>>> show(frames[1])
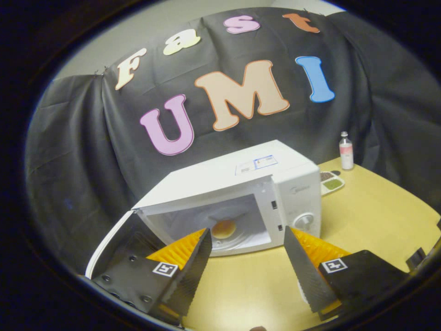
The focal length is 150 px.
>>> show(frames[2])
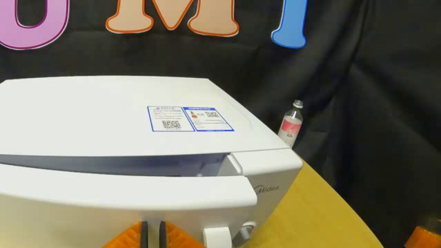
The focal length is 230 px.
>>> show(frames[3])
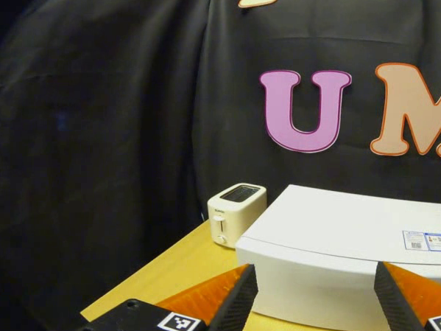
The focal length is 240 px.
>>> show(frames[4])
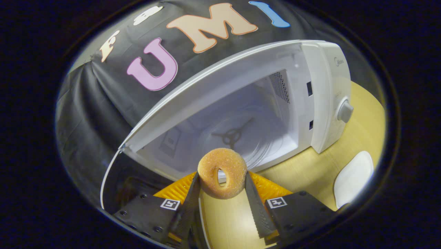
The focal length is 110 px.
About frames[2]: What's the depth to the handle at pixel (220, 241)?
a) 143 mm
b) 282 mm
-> a) 143 mm
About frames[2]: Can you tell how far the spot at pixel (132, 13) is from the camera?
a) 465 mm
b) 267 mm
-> a) 465 mm
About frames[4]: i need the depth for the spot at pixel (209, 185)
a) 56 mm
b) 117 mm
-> b) 117 mm
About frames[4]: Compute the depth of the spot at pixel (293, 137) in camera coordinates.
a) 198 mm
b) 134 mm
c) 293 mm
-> a) 198 mm
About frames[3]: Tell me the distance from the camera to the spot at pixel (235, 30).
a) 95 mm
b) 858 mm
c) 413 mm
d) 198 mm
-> b) 858 mm
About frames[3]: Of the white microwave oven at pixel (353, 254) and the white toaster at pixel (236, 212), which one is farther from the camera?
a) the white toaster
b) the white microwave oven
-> a) the white toaster
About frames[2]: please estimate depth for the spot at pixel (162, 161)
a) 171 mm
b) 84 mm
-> a) 171 mm
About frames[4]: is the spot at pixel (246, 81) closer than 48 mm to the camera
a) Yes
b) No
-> b) No
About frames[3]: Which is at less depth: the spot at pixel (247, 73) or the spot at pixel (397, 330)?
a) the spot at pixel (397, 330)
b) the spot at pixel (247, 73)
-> a) the spot at pixel (397, 330)
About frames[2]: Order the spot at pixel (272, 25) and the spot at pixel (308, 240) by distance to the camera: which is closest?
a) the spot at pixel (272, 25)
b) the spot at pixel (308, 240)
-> b) the spot at pixel (308, 240)
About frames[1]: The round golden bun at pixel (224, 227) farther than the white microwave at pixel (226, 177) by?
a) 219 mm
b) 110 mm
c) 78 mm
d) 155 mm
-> b) 110 mm
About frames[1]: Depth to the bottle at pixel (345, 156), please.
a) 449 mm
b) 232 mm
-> a) 449 mm
